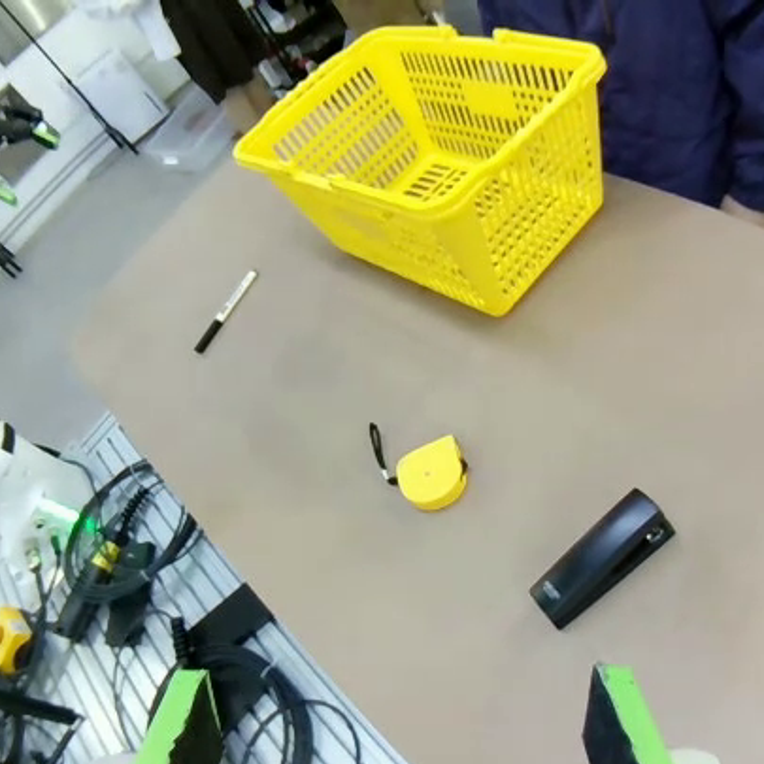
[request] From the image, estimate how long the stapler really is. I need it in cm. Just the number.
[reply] 11.2
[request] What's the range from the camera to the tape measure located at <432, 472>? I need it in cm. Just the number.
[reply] 59.3
